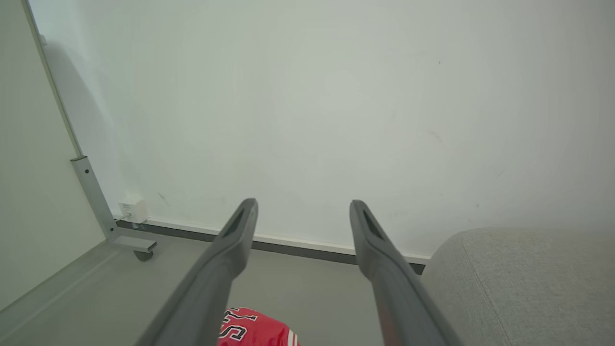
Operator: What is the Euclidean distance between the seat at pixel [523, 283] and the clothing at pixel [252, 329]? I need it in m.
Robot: around 0.405 meters
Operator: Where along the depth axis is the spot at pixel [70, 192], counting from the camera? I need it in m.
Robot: around 0.712 meters
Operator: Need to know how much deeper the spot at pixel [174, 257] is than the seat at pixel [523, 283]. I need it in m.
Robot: around 0.591 meters
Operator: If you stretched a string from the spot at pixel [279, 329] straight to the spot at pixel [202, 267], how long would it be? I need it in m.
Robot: around 0.400 meters
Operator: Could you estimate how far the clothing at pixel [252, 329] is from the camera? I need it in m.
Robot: around 0.405 meters
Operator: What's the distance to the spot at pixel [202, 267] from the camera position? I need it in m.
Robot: around 0.073 meters
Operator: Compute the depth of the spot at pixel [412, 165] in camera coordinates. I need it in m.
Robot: around 0.608 meters
